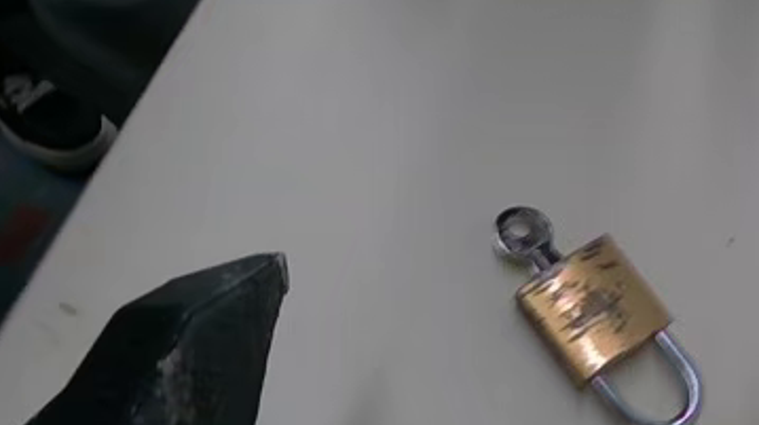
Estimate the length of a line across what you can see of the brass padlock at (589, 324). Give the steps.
Physical size ≈ 2.4 cm
Endpoints: (554, 350), (646, 283)
Size in pixels = √((646 − 554)² + (350 − 283)²) = 114 px
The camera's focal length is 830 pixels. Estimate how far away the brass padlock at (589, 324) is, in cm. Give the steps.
Distance = focal length × physical size / size in pixels = 830 × 2.4 / 114 = 17.5 cm
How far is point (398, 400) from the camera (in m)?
0.164
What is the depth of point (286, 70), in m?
0.194
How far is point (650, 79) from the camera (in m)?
0.200
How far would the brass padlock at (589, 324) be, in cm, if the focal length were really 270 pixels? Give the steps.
Distance = focal length × physical size / size in pixels = 270 × 2.4 / 114 = 5.7 cm
